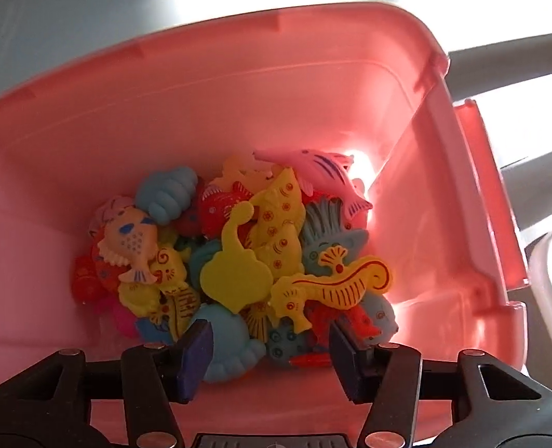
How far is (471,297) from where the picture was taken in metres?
0.145

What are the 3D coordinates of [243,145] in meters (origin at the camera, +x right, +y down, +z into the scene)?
(-0.023, -0.055, 0.267)

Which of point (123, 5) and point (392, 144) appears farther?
point (123, 5)

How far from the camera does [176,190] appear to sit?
26.2cm

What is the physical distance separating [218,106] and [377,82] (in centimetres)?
9.3

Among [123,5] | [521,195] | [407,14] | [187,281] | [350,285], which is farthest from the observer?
[123,5]

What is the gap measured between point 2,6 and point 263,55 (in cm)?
57.2

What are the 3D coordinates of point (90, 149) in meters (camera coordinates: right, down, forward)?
(-0.121, -0.050, 0.230)

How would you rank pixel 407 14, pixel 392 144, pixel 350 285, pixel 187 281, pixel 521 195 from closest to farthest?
pixel 407 14
pixel 392 144
pixel 350 285
pixel 187 281
pixel 521 195

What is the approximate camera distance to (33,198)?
23.9 cm

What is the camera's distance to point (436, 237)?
0.551 ft

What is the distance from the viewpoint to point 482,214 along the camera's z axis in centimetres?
14.2

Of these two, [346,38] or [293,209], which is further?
[293,209]

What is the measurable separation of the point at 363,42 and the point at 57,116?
17.5 cm

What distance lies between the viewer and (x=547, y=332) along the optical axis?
0.868 feet

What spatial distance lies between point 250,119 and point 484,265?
0.164 m

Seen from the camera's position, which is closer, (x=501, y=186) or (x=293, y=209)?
(x=501, y=186)

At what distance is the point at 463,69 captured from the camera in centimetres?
33.4

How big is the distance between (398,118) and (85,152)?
19.5 centimetres

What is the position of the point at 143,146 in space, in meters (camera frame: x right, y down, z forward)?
(-0.087, -0.052, 0.243)

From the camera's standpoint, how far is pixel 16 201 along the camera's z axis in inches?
8.75

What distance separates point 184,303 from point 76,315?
0.315 feet

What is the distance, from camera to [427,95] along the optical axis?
6.33 inches
